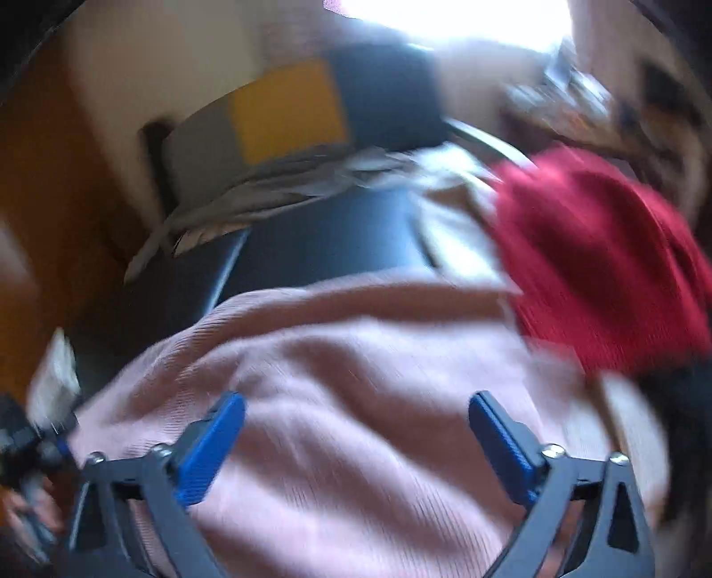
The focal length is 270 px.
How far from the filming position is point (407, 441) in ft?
0.46

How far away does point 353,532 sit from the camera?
0.352 feet

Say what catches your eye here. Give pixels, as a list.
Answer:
- red garment (592, 258)

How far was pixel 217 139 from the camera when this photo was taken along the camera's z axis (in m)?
0.76

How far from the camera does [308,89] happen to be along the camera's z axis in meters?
0.67

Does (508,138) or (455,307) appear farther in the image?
(508,138)

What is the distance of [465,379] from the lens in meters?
0.15

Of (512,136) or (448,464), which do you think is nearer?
(448,464)

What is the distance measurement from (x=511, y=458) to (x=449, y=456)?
0.07m

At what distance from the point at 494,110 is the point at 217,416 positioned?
4.452 feet

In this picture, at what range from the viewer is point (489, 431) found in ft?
0.27

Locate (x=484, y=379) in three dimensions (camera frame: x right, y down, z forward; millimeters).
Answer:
(75, 42, 145)

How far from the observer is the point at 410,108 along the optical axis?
2.283ft

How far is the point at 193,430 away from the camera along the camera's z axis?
75 millimetres

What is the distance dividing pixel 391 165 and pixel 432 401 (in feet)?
2.06

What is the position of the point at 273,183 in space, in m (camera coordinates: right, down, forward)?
(-0.236, -0.351, 0.685)

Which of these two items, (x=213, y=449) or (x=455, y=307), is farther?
(x=455, y=307)
